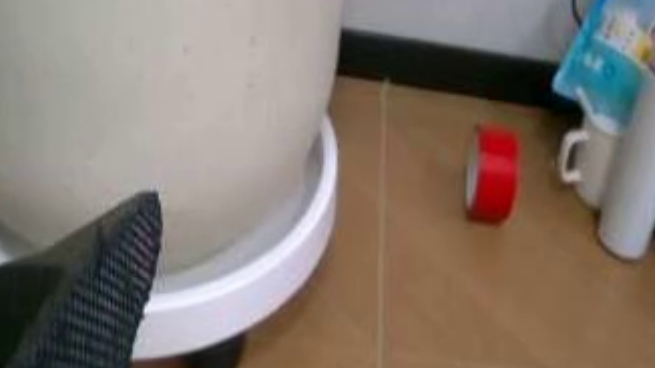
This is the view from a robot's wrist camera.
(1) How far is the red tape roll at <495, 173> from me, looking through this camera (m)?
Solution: 0.818 meters
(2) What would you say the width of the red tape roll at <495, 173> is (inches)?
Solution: 2.5 inches
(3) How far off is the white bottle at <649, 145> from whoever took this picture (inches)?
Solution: 30.9 inches
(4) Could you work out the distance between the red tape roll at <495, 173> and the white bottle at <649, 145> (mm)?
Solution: 186 millimeters
